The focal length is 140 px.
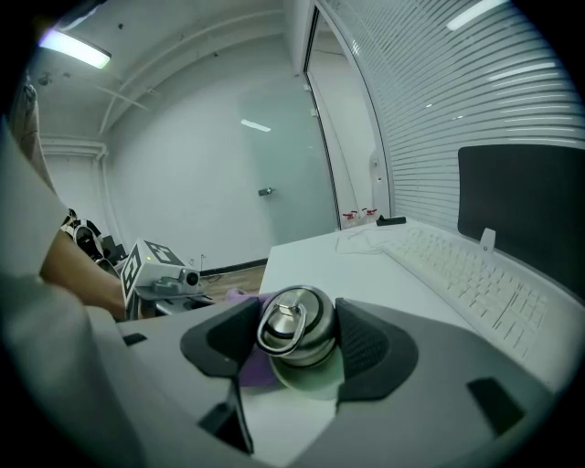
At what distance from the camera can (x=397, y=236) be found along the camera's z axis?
39.1cm

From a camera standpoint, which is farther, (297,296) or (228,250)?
(228,250)

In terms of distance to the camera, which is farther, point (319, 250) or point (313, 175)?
point (313, 175)

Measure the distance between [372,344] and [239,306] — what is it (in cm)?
7.6

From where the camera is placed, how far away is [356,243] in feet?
1.40

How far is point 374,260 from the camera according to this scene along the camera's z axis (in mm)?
312

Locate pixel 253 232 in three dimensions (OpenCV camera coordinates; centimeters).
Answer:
(-57.2, 0.2, 183.5)

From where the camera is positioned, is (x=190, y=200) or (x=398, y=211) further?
(x=190, y=200)

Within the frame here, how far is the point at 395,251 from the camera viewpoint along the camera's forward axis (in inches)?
11.05

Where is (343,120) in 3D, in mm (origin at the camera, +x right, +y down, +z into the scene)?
(650, -1540, 1536)

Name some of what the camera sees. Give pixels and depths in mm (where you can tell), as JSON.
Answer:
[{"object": "drink container", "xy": [295, 328], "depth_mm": 73}, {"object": "cloth", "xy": [249, 365]}]

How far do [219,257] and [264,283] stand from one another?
6.371ft

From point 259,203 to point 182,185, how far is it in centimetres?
118.8

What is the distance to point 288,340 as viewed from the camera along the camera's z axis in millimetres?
69

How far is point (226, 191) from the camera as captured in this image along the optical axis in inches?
65.19

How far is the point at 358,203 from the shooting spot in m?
1.86

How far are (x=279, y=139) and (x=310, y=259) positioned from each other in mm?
1580

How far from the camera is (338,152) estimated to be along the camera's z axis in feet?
5.45
